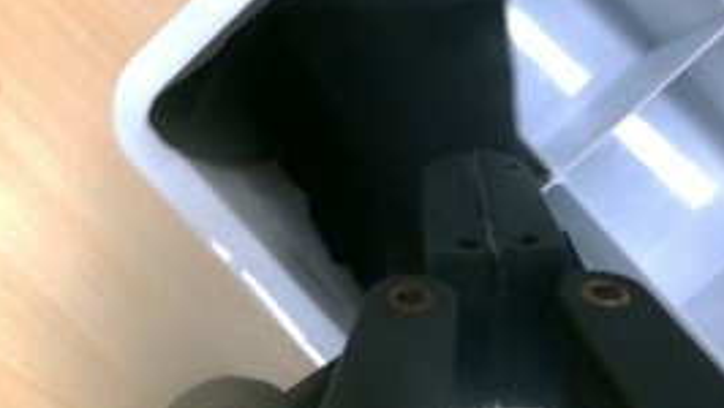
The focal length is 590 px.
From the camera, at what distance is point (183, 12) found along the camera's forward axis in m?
0.13

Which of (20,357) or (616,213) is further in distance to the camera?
(20,357)

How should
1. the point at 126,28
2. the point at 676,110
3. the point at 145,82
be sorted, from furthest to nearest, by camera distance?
1. the point at 126,28
2. the point at 676,110
3. the point at 145,82

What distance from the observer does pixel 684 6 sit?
0.489 feet

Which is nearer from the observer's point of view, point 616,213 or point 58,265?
point 616,213

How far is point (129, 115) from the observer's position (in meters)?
0.13

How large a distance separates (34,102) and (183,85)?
0.384 ft

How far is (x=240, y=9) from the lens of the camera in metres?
0.12

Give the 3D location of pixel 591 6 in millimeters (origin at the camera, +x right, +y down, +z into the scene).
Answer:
(75, -65, 184)

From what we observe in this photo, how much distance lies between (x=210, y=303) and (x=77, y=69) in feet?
0.31

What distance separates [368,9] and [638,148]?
0.387ft

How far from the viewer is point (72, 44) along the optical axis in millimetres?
215

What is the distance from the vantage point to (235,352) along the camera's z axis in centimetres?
22.2

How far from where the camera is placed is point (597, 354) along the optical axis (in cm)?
6.0

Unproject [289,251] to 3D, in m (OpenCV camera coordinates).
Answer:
(-0.016, 0.011, 0.139)

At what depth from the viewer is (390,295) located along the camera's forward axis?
0.235ft

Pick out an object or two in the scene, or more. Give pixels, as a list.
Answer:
- black cloth (401,55)

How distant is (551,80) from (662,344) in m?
0.14
